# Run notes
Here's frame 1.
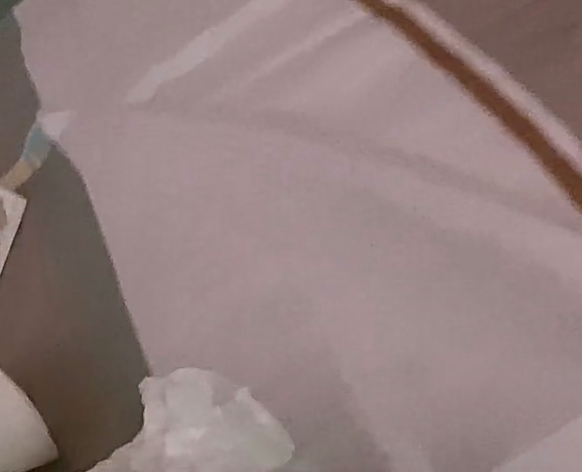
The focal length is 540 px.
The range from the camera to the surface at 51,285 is 189 millimetres.
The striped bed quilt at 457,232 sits 149 millimetres from the camera.
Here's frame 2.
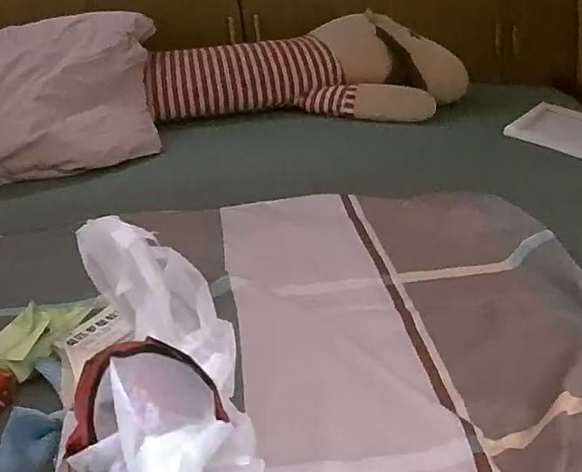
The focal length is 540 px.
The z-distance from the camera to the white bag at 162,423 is 114 millimetres.
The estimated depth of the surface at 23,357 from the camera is 348 millimetres.
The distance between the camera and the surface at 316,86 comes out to 1051 millimetres.
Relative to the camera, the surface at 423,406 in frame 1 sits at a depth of 129 millimetres.
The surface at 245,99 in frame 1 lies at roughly 200 millimetres from the camera.
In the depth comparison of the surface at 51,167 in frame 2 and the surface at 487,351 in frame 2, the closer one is the surface at 487,351 in frame 2.
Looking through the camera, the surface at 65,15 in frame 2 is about 1223 millimetres away.
